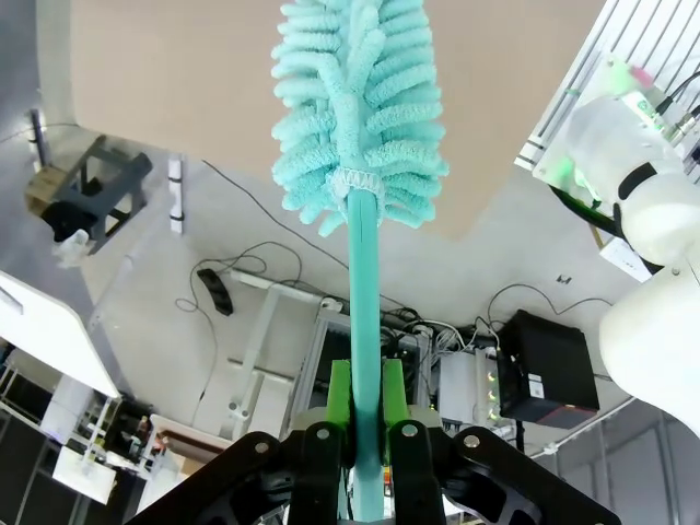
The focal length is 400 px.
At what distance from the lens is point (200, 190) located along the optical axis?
168.3 cm

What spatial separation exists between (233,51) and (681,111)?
0.644 metres

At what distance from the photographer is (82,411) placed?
3737mm

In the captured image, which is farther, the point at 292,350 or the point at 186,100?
the point at 292,350

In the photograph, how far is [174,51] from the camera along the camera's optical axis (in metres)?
0.384

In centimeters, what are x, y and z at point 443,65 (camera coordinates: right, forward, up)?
(9.2, 36.9, 21.3)

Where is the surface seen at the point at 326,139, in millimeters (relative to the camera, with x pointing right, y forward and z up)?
(-9, 127, 43)

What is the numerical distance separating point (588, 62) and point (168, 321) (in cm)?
271.0

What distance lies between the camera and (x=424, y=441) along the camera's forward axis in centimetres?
9.8

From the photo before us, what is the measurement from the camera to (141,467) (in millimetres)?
3883

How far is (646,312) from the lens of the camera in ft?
0.929

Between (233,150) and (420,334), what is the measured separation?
166.9 cm

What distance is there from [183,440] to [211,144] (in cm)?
136.1

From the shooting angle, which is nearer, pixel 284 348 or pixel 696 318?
pixel 696 318

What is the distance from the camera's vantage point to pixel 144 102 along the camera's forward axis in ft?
1.430

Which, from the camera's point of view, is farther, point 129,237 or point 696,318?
point 129,237

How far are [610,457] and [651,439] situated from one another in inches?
16.51

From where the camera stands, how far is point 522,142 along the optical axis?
41.8 cm

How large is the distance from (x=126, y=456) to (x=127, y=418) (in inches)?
20.28

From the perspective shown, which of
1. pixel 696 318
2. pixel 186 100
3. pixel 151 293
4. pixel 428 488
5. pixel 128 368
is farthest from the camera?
pixel 128 368

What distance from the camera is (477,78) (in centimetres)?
37.3

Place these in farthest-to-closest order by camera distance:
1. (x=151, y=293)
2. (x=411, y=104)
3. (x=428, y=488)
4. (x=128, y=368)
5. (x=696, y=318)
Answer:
(x=128, y=368) > (x=151, y=293) > (x=696, y=318) > (x=411, y=104) > (x=428, y=488)

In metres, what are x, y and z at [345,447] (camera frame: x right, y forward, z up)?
(-0.003, 0.103, -0.050)
